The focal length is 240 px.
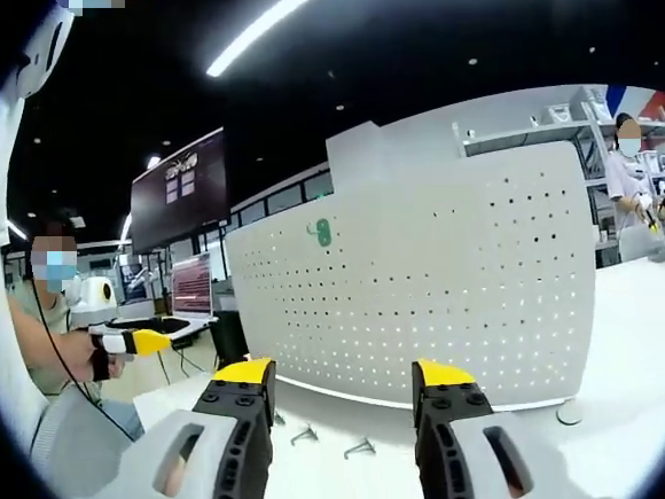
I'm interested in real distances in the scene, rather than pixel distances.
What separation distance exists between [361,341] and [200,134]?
125.57 inches

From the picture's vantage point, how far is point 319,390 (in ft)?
1.46

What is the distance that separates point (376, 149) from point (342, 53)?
132.5cm

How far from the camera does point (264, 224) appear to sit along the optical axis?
0.48 metres

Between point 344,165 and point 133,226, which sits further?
point 344,165

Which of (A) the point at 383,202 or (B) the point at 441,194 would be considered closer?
(B) the point at 441,194

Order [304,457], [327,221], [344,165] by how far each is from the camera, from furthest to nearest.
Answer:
[344,165]
[327,221]
[304,457]

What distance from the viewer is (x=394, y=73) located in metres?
2.00

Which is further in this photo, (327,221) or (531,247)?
(327,221)

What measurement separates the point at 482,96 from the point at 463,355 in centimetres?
314.8

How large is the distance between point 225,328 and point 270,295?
218.4 cm

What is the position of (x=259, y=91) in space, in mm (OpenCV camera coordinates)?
(-781, -1668, 2089)

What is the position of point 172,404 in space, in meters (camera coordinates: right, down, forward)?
(-0.371, 0.354, 0.381)

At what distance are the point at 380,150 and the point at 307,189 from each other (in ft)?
5.61

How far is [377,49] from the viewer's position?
1.67 meters

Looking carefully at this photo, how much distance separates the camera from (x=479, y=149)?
1.88 metres

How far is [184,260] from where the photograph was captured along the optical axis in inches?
35.71

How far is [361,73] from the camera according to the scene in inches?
79.54

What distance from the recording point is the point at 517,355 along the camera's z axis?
0.23m

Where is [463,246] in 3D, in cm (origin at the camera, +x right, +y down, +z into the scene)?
(16.5, -0.4, 27.6)

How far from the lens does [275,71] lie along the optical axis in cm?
185.8

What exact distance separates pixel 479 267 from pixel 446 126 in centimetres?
283.8

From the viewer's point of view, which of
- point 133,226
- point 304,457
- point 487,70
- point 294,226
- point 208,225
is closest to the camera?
point 304,457
